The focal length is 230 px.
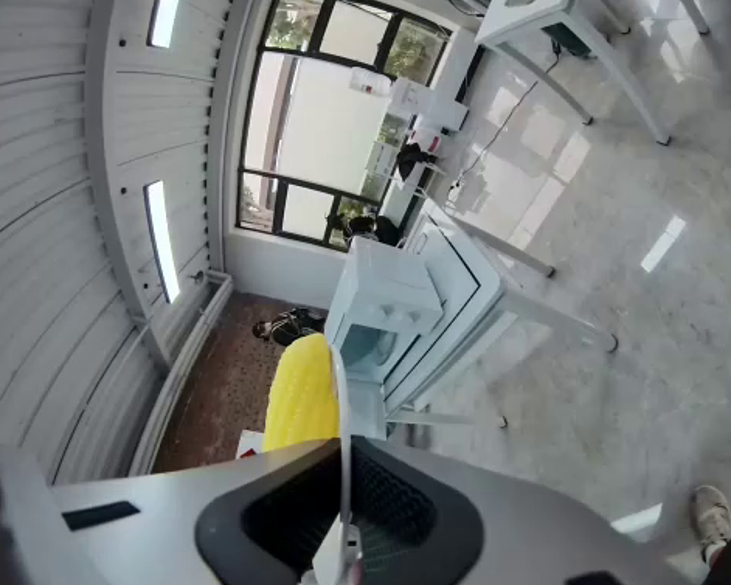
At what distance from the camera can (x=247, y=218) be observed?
357.2 cm

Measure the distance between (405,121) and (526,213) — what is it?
2.421 meters

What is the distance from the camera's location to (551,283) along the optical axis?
1055mm

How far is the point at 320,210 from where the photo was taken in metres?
3.601

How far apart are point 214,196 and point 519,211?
11.771 ft

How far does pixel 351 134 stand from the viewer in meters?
2.962

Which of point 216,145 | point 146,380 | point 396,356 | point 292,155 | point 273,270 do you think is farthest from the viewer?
point 273,270

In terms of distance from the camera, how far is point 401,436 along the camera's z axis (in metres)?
1.930

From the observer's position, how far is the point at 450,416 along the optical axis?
0.995 meters

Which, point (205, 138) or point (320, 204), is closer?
point (205, 138)

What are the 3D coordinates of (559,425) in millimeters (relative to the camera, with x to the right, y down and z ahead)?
(884, 561, 779)

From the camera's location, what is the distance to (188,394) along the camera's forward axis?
239.1 cm

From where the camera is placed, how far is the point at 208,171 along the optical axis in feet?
8.878

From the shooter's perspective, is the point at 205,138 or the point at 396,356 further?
the point at 205,138

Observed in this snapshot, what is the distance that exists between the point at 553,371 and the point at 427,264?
831 mm

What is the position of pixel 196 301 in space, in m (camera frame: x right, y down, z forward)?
(-2.736, 0.082, 3.287)

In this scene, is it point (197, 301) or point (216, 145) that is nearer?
point (216, 145)

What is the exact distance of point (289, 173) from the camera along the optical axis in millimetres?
3216

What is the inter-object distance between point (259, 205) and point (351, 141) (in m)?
1.683

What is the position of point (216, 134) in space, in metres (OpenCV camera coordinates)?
(-1.841, -2.089, 2.439)

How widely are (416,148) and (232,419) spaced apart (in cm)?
386.8

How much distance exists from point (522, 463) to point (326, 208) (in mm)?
3730

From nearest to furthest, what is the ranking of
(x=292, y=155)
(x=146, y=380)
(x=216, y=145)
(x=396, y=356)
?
(x=396, y=356), (x=146, y=380), (x=216, y=145), (x=292, y=155)
